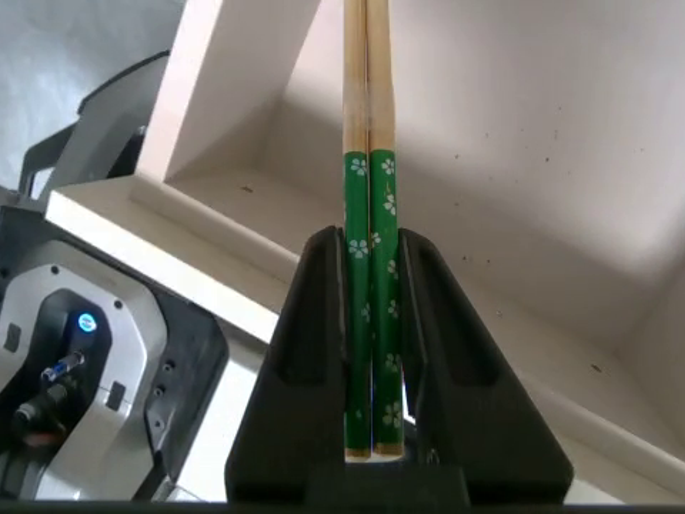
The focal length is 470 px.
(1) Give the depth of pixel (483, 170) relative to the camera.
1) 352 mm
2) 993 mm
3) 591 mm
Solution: 1
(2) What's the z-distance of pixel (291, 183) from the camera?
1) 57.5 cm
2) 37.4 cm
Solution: 2
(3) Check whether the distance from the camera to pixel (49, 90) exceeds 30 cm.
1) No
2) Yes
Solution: 2
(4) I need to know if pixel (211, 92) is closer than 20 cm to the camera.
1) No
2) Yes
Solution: 1
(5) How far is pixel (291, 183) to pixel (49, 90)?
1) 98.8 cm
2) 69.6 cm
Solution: 2
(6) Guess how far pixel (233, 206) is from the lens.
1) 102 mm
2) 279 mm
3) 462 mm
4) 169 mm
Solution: 2
